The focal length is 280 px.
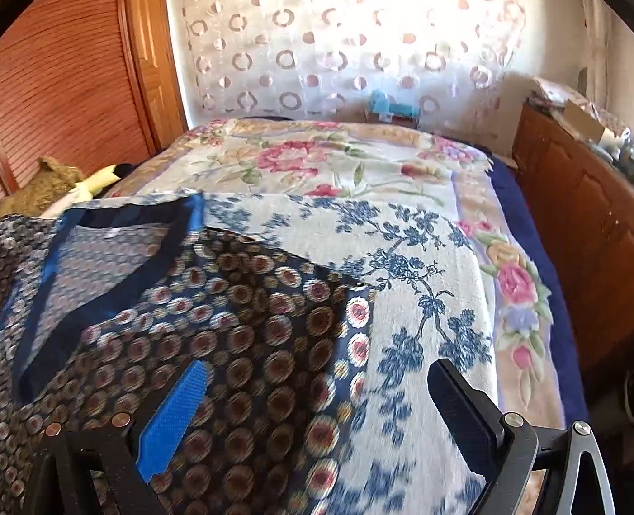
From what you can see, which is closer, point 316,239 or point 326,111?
point 316,239

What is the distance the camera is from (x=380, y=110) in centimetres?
154.6

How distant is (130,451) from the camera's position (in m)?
0.05

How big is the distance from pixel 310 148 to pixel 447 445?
103.0 cm

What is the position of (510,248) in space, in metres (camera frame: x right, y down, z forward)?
(0.506, -0.038, 0.608)

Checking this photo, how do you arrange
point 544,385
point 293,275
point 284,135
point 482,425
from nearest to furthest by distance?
point 482,425 → point 293,275 → point 544,385 → point 284,135

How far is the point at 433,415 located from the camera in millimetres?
124

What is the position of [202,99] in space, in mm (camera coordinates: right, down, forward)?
(-877, -1253, 1803)

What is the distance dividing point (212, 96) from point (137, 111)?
101.3 cm

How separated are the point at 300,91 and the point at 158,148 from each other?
1.03 m

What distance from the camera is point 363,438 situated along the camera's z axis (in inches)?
4.67

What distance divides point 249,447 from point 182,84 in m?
2.42

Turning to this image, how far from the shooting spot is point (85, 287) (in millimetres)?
200

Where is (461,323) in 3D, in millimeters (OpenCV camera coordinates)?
(94, 41, 161)

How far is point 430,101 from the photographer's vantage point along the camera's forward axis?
4.908ft

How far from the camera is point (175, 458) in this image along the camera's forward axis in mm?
106

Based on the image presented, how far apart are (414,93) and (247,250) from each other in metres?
1.81

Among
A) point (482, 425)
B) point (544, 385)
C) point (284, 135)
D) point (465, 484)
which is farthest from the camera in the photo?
point (284, 135)

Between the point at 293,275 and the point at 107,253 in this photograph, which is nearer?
the point at 293,275

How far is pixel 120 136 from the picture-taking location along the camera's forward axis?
889 millimetres

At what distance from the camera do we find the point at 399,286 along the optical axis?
18.3cm

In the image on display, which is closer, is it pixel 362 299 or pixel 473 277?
pixel 362 299

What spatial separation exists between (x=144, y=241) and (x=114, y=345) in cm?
10.9
